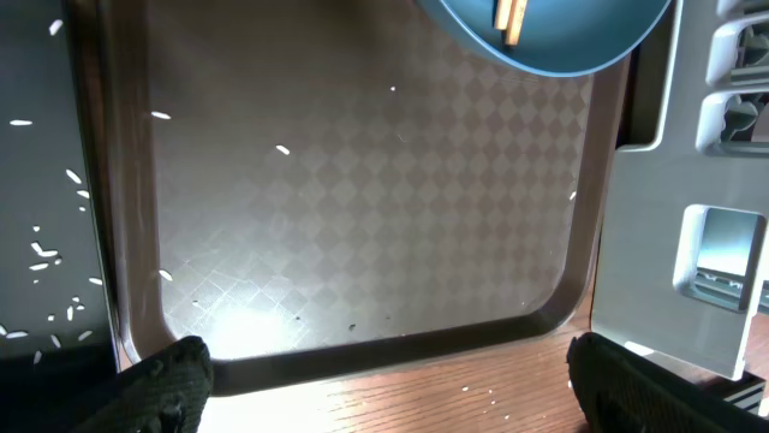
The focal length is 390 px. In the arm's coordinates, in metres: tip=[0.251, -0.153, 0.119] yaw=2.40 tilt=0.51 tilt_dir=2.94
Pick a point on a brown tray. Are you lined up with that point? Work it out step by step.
Brown tray: at (377, 250)
Where the gripper would land: (284, 236)
Offset right in the image ≈ 0.054 m
Offset up in the image ≈ -0.014 m
Image right, in the arm's axes = (cos(yaw), sin(yaw)) = (cos(2.40), sin(2.40)) = (-0.737, 0.675)
Image up, in the arm's axes = (-sin(yaw), cos(yaw)) = (-0.675, -0.737)
Move = offset right × image right + offset up × image up = 0.054 × (-0.737, 0.675) + (-0.014) × (-0.675, -0.737) = (-0.030, 0.047) m
New position = tip + move = (0.251, -0.153) + (-0.030, 0.047) = (0.221, -0.106) m
Distance to move = √((-0.030)² + 0.047²) = 0.056 m
Lined up (within 0.02 m)? 0.056 ≥ 0.02, so no
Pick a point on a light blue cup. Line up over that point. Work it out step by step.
Light blue cup: at (580, 34)
Where the gripper would land: (284, 236)
Offset right in the image ≈ 0.173 m
Offset up in the image ≈ 0.113 m
Image right, in the arm's axes = (cos(yaw), sin(yaw)) = (cos(2.40), sin(2.40)) = (-0.737, 0.675)
Image up, in the arm's axes = (-sin(yaw), cos(yaw)) = (-0.675, -0.737)
Move = offset right × image right + offset up × image up = 0.173 × (-0.737, 0.675) + 0.113 × (-0.675, -0.737) = (-0.204, 0.033) m
New position = tip + move = (0.251, -0.153) + (-0.204, 0.033) = (0.047, -0.120) m
Distance to move = √((-0.204)² + 0.033²) = 0.207 m
Lined up already (within 0.02 m)? 0.207 ≥ 0.02, so no
